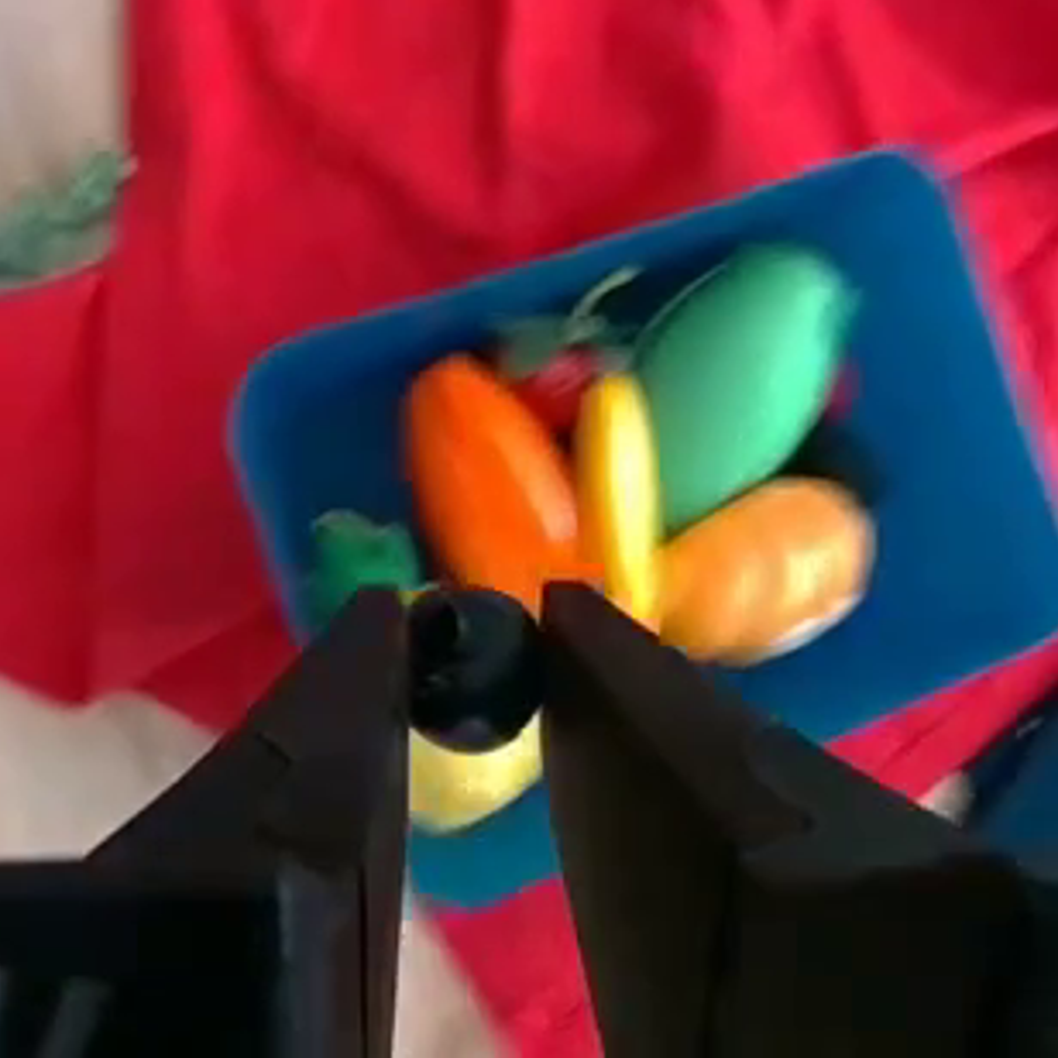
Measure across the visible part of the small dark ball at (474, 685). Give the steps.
Actual size ~ 1.5 cm
Edge pixels: (474, 589), (474, 750)
Size in the image = 750 - 589 = 161 px
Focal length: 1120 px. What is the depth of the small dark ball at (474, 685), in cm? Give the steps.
Depth = focal length * actual size / size in the image = 1120 * 1.5 / 161 = 10.4 cm
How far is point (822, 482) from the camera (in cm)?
29.1
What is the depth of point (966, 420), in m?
0.288
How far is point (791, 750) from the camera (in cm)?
7.0
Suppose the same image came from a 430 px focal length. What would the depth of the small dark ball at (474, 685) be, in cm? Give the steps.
Depth = focal length * actual size / size in the image = 430 * 1.5 / 161 = 4.0 cm
